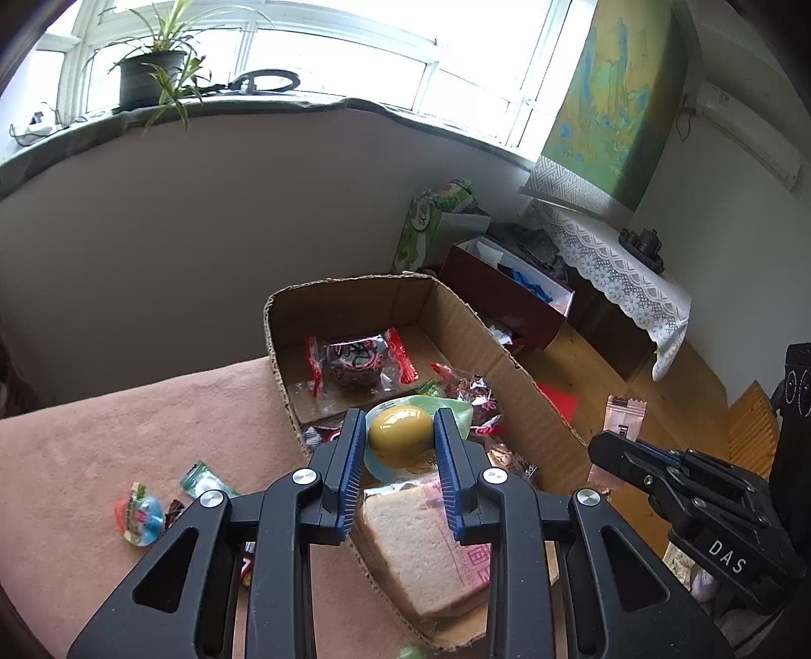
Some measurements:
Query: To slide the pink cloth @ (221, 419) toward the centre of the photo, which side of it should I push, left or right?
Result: left
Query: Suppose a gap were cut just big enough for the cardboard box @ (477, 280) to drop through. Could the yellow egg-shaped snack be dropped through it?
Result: yes
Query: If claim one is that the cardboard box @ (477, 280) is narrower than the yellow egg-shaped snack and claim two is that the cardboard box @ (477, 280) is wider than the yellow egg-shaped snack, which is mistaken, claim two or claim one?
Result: claim one
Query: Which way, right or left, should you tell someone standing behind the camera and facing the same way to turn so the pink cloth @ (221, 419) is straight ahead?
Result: left
